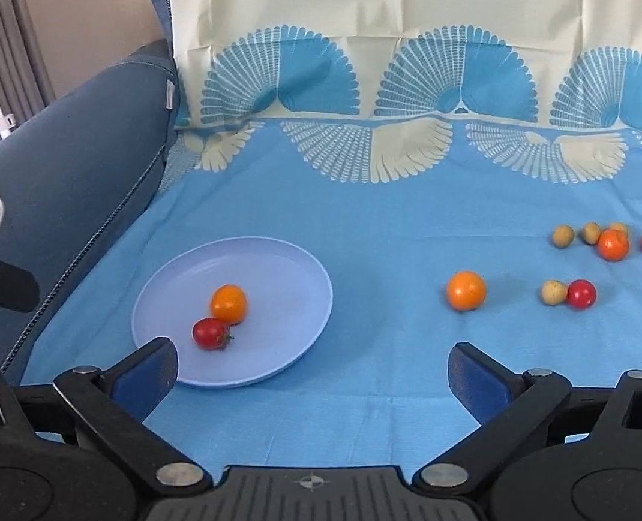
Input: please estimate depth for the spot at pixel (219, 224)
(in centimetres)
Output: Approx. 54 centimeters
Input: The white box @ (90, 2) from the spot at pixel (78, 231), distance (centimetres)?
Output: I can't find the white box in this picture.
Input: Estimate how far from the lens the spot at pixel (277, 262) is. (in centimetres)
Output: Approx. 47 centimeters
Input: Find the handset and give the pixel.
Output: I don't see any handset in this image.
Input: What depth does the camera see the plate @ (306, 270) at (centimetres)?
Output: Approx. 45 centimeters
